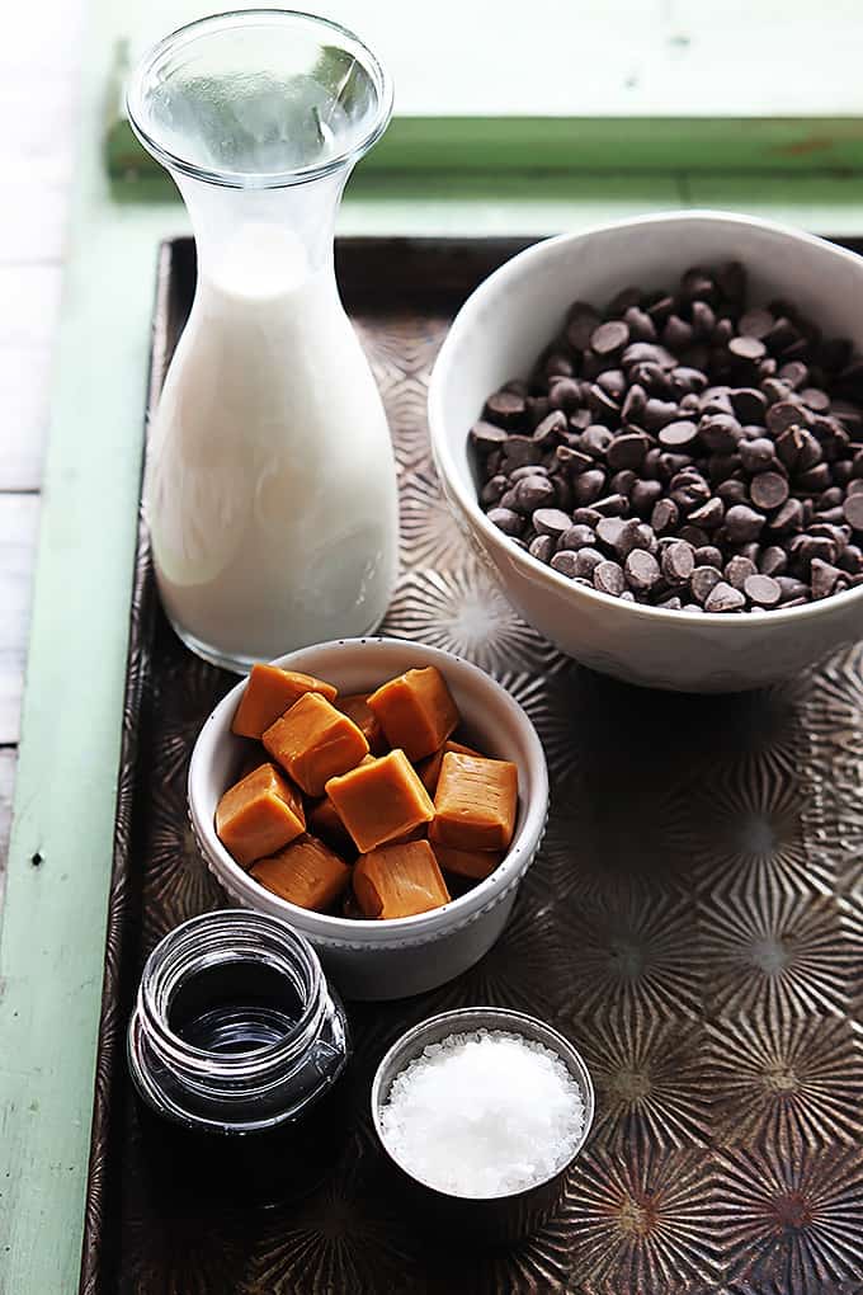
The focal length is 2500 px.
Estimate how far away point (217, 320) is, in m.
0.637
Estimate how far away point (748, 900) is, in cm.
65.8
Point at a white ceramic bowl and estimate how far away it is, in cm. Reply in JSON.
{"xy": [406, 936], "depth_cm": 60.4}
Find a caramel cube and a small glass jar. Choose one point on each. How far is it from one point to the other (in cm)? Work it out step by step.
Caramel cube: pixel (259, 815), depth ~ 61.6 cm
Small glass jar: pixel (240, 1049), depth ~ 61.1 cm
Offset in the image plane ~ 5.7 cm
Depth offset = 61.6 - 61.1 = 0.5 cm
Total distance = sqrt(offset in the image plane**2 + depth offset**2) = sqrt(5.7**2 + 0.5**2) = 5.7 cm
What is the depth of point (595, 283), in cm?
73.1
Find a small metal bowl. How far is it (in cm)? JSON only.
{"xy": [499, 1208], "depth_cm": 57.7}
